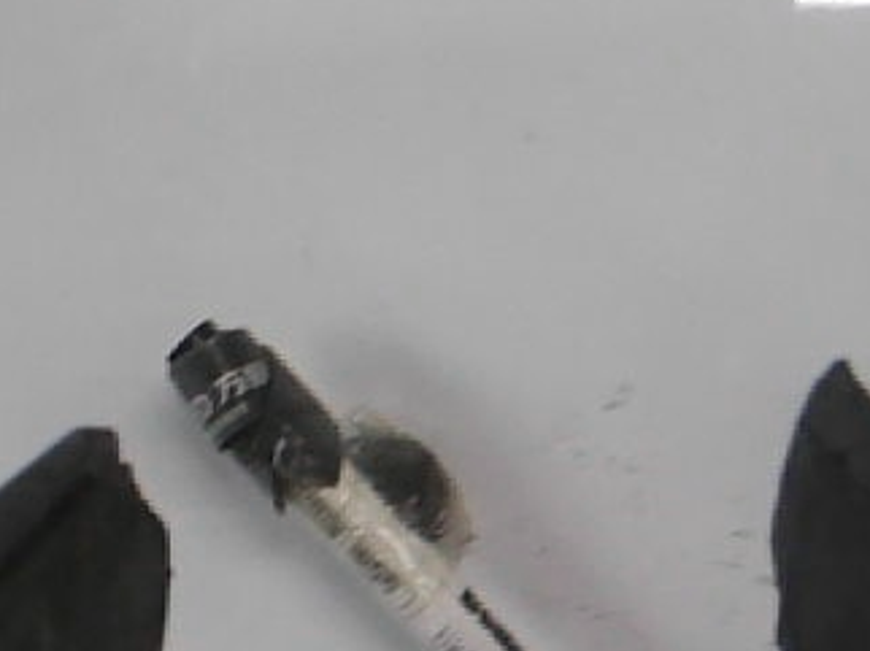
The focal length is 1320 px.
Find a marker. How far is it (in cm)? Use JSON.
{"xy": [385, 501], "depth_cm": 28.2}
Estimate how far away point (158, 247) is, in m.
0.30
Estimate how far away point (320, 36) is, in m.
0.29
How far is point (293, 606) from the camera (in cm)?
31.1
